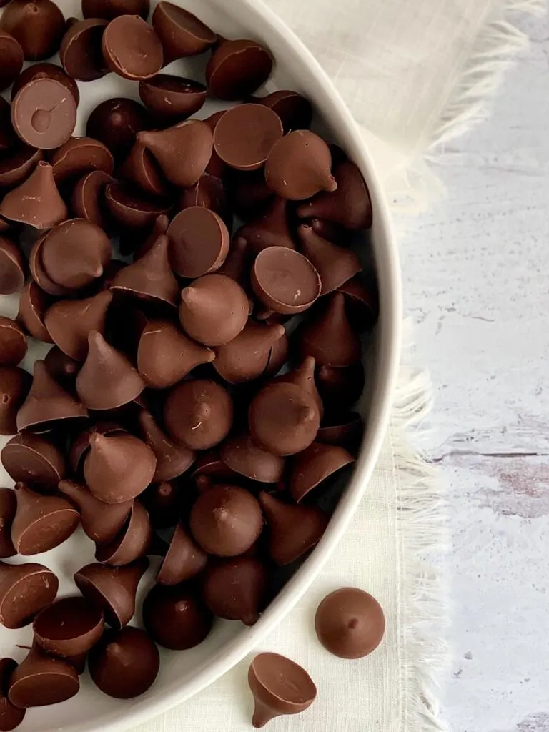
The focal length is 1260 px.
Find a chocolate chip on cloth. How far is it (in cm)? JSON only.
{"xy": [349, 622], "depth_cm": 38.2}
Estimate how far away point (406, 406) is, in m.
0.405
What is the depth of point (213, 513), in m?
0.349
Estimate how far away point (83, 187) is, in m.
0.355
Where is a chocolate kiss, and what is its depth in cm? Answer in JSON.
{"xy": [107, 377], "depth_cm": 34.5}
